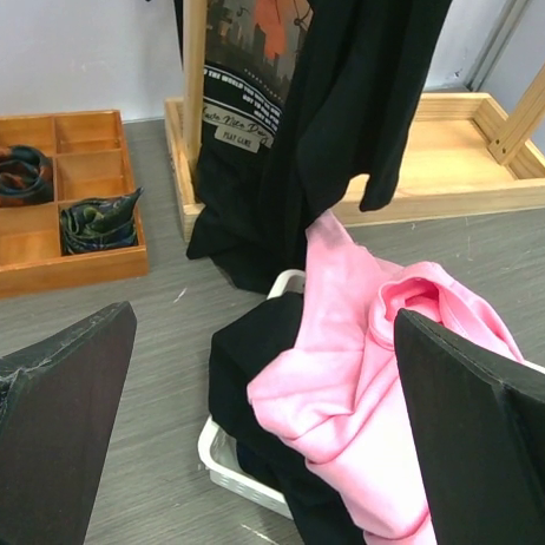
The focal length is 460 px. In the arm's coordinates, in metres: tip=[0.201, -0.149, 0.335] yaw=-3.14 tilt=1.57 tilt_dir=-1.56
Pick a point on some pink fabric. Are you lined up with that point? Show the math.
Pink fabric: pixel (329, 396)
Going straight down, the gripper lands at: (214, 520)
Error right in the picture ≈ 0.061 m
Error up in the picture ≈ 0.039 m
Picture right, in the arm's axes = (cos(yaw), sin(yaw)) = (cos(-3.14), sin(-3.14)) = (-1.000, -0.002)
Picture up, in the arm's axes = (-sin(yaw), cos(yaw)) = (0.002, -1.000)
Move = error right × picture right + error up × picture up = 0.061 × (-1.000, -0.002) + 0.039 × (0.002, -1.000) = (-0.061, -0.039) m
New position = tip + move = (0.201, -0.149) + (-0.061, -0.039) = (0.140, -0.188) m
Distance to move = √((-0.061)² + (-0.039)²) = 0.072 m
Lined up (within 0.02 m)? 0.072 ≥ 0.02, so no
